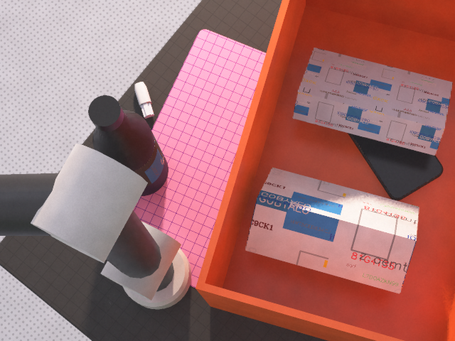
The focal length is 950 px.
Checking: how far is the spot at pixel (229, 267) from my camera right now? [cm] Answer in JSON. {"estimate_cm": 105.8}
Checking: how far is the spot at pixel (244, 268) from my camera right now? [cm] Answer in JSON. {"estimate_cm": 105.7}
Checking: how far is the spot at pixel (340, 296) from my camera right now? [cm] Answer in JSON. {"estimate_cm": 104.3}
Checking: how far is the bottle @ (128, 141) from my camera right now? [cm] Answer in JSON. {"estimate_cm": 92.4}
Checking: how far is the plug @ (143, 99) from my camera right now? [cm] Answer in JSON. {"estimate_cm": 110.0}
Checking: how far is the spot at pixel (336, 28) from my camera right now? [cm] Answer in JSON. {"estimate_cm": 111.8}
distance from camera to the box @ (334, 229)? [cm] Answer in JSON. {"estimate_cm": 96.0}
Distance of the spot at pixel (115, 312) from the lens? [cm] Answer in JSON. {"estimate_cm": 105.7}
